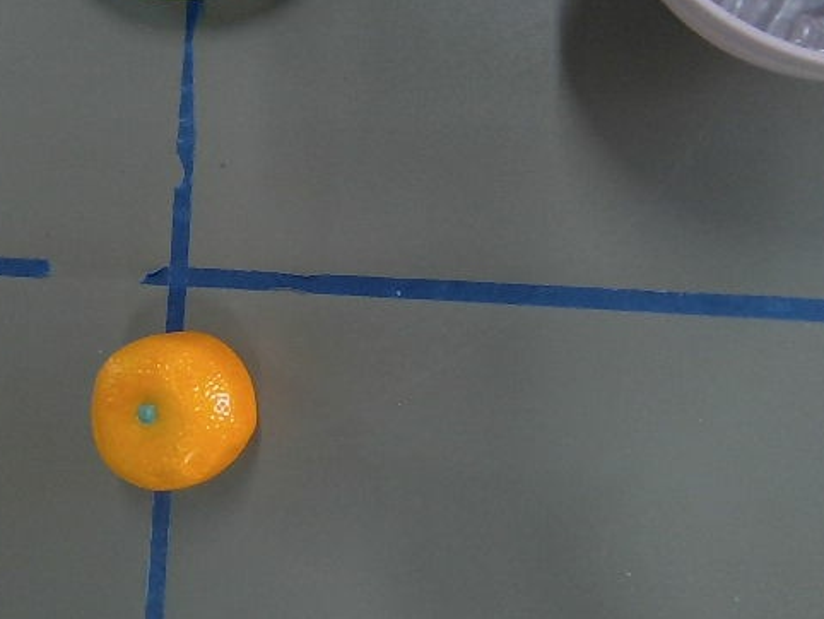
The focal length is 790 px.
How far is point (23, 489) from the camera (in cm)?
41.6
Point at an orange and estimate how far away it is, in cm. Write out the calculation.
Position in the image: (173, 400)
Edges: (93, 423), (253, 398)
Size in the image = sqrt((253 - 93)**2 + (423 - 398)**2) = 162 px
True size ~ 7.2 cm
Depth = focal length * true size / size in the image = 790 * 7.2 / 162 = 35.1 cm
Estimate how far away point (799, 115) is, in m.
0.35
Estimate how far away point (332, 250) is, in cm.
38.7
